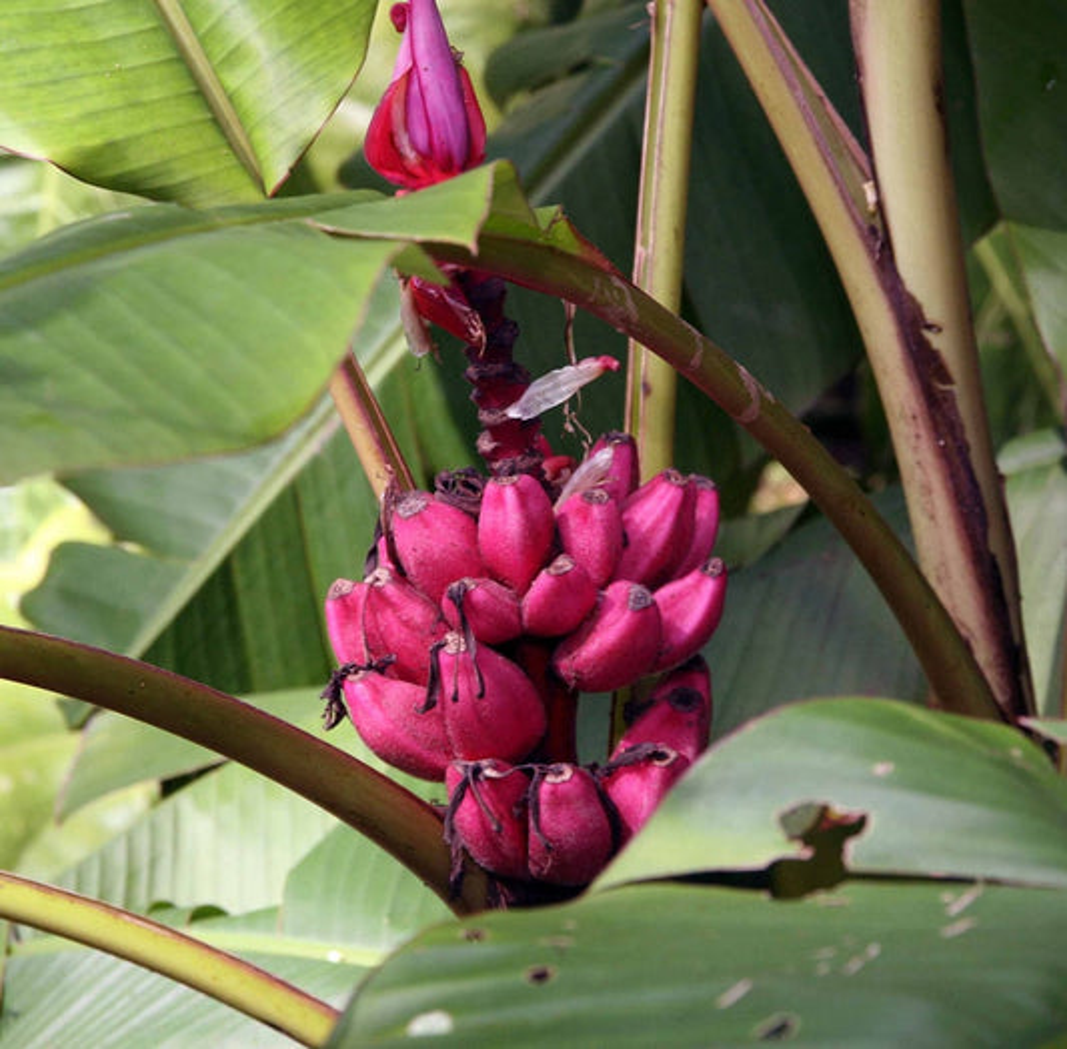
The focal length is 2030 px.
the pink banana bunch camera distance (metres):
0.694
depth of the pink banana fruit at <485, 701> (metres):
0.656
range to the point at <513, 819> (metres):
0.661
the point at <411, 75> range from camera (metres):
0.656
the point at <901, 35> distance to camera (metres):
0.781
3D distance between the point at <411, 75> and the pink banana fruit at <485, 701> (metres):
0.204
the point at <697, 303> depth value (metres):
0.959
